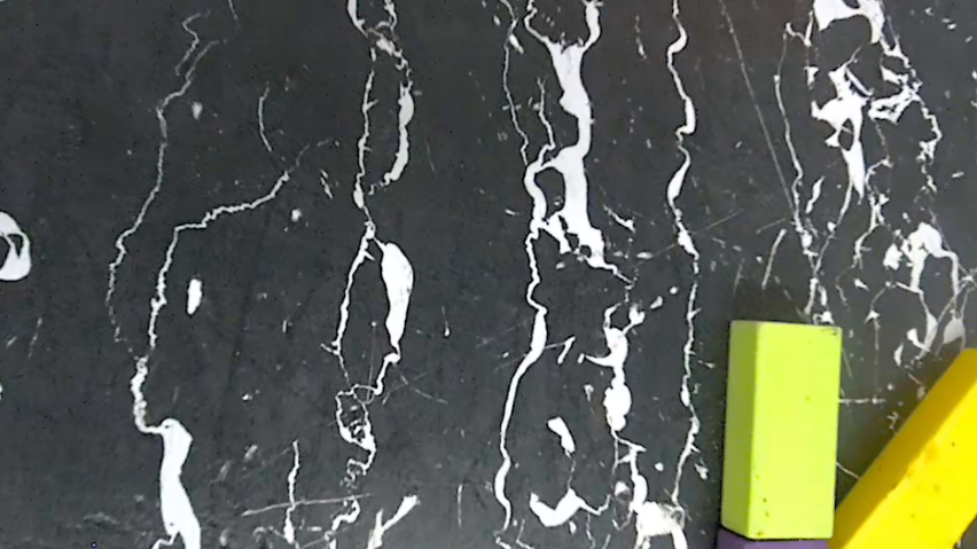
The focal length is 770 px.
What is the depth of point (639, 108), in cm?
23.8
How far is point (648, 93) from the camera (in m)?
0.239
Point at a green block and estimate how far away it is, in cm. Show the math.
Location: (788, 360)
Opposite edges: (725, 428), (836, 434)
Size in the image = √((836 - 725)² + (434 - 428)²) = 111 px
Actual size ≈ 3.4 cm
Depth = focal length × actual size / size in the image = 770 × 3.4 / 111 = 23.6 cm
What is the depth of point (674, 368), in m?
0.239
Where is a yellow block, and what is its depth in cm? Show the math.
Location: (909, 508)
Opposite edges: (882, 452), (970, 520)
Size in the image = √((970 - 882)² + (520 - 452)²) = 111 px
Actual size ≈ 3.4 cm
Depth = focal length × actual size / size in the image = 770 × 3.4 / 111 = 23.6 cm
